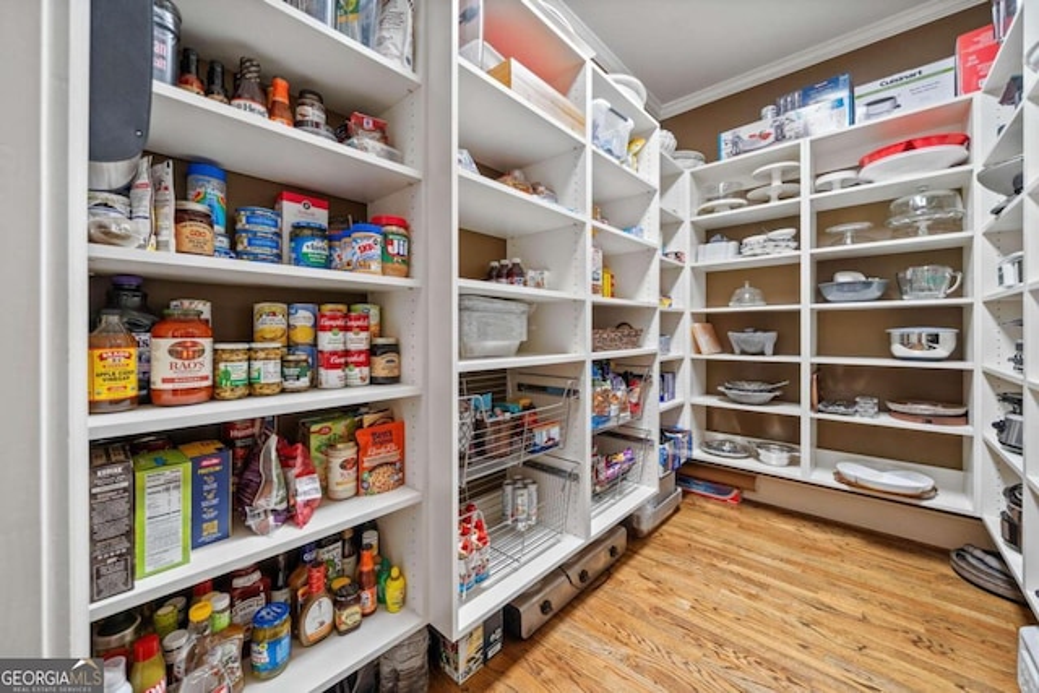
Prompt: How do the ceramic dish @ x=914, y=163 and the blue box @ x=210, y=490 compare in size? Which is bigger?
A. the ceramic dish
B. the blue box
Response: A

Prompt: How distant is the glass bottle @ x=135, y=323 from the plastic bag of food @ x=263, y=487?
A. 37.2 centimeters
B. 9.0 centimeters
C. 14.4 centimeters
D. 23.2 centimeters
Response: A

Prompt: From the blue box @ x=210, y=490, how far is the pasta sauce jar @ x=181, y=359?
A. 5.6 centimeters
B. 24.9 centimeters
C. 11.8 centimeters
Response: B

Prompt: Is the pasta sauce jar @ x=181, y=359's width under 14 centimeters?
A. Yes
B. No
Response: A

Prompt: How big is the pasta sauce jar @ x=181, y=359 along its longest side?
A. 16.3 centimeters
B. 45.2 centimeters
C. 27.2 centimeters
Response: A

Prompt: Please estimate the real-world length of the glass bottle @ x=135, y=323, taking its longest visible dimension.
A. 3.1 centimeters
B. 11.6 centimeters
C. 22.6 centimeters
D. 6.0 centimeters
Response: C

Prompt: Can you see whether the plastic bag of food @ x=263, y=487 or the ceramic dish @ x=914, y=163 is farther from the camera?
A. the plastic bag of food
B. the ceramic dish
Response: B

